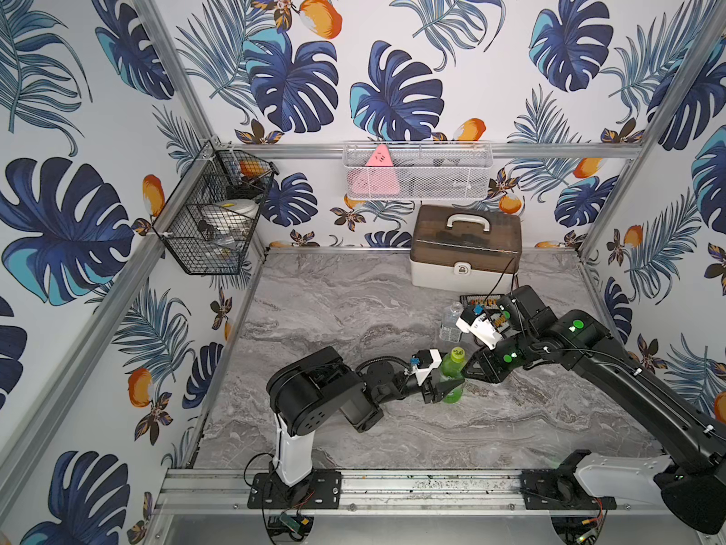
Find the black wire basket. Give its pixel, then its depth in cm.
(208, 225), 84.1 cm
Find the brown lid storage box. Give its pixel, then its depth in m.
(452, 249), 0.968 m
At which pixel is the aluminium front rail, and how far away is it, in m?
(432, 490), 0.772 m
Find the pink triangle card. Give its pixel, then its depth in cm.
(379, 176), 92.0 cm
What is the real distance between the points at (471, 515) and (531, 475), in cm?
16.2
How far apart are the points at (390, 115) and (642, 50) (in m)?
0.60
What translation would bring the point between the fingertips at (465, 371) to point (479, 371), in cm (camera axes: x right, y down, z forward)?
2.8, -0.3, -1.1
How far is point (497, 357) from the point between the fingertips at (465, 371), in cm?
11.0
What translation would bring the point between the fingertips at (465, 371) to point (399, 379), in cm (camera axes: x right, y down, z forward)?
-13.8, 3.0, 5.0
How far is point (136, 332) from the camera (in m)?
0.69
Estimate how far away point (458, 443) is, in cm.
82.7
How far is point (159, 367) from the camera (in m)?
0.76
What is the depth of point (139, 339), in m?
0.69
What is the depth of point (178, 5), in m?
0.71
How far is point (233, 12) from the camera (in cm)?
72.2
